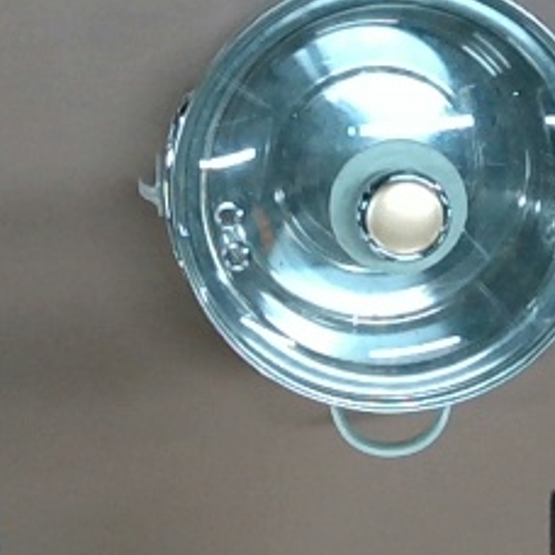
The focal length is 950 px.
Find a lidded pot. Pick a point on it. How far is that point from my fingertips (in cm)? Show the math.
Where the fingertips would meet: pixel (275, 509), depth ≈ 16.4 cm
Lidded pot: pixel (388, 210), depth ≈ 45.7 cm
Forward = object depth − fingertip depth = 45.7 − 16.4 = 29.3 cm
Right of the fingertips ≈ 3.5 cm
Down from the fingertips ≈ -3.9 cm
Distance = √(forward² + right² + down²) = √(29.3² + 3.5² + (-3.9)²) = 29.8 cm
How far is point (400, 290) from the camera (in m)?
0.561
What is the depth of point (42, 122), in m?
0.627
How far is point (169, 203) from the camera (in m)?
0.540
